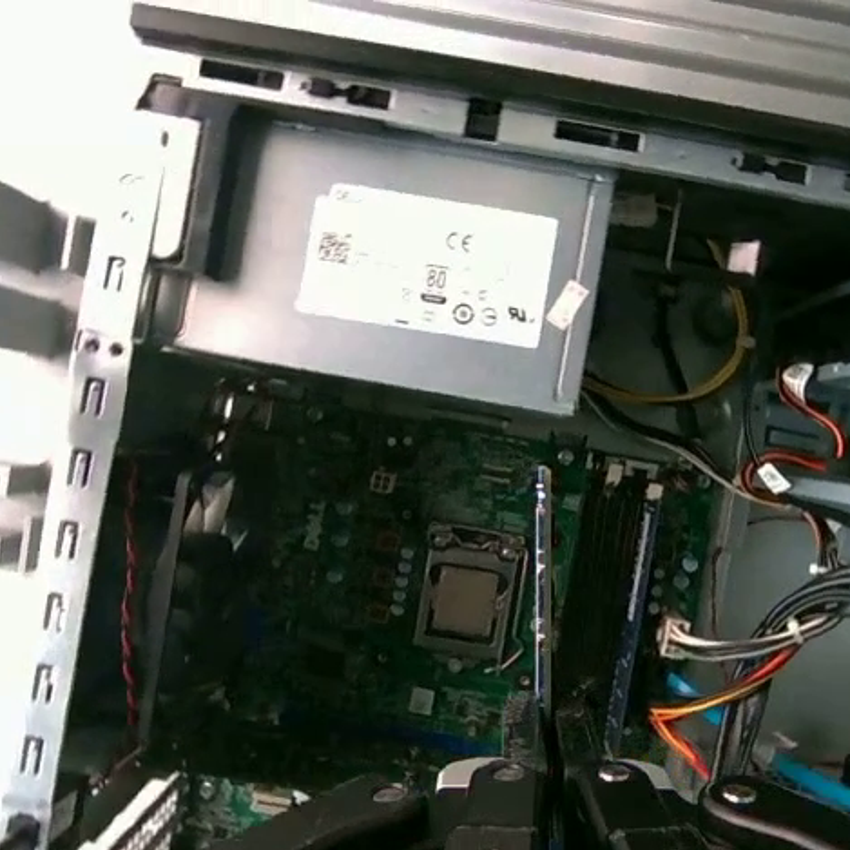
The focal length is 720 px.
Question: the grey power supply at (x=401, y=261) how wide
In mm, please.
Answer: 79 millimeters

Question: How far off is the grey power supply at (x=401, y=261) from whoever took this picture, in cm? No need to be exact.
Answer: 23 centimeters

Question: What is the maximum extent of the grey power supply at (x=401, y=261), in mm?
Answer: 118 millimeters

